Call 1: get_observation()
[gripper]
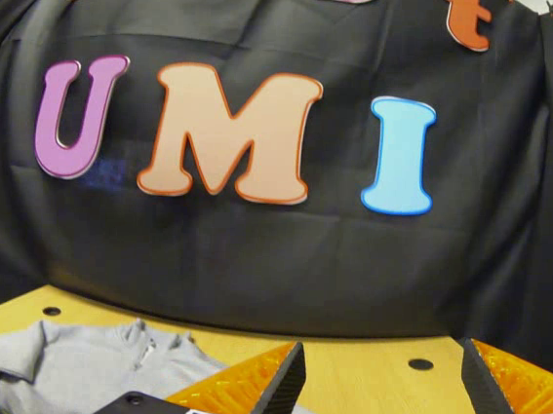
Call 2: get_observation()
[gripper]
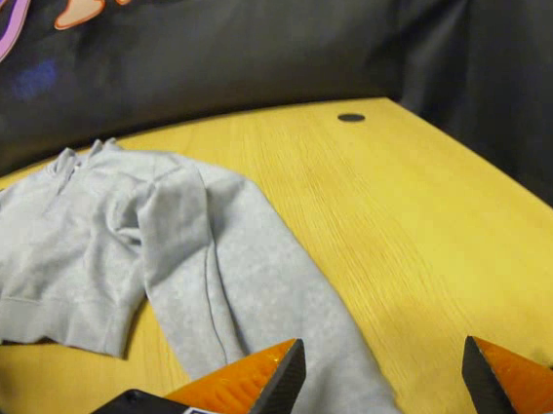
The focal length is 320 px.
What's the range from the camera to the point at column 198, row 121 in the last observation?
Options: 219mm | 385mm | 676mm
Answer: 676mm
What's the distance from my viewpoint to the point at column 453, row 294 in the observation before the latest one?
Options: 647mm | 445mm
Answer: 647mm
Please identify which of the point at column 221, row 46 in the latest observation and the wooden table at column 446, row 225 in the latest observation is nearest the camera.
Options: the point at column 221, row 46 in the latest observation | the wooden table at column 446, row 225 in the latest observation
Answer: the wooden table at column 446, row 225 in the latest observation
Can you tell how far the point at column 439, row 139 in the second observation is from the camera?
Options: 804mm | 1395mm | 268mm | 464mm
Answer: 464mm
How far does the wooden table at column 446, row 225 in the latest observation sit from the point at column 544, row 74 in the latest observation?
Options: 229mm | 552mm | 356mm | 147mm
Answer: 552mm
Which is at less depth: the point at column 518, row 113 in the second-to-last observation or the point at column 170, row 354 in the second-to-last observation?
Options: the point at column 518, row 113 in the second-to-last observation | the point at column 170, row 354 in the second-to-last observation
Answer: the point at column 170, row 354 in the second-to-last observation
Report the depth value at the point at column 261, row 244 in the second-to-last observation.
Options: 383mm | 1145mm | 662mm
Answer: 662mm
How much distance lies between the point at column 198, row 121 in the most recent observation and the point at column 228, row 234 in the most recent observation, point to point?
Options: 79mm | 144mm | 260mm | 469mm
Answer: 469mm
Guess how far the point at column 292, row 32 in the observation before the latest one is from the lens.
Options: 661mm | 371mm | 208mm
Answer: 661mm
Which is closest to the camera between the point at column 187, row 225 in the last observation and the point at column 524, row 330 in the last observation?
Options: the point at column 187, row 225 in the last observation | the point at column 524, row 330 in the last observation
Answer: the point at column 524, row 330 in the last observation
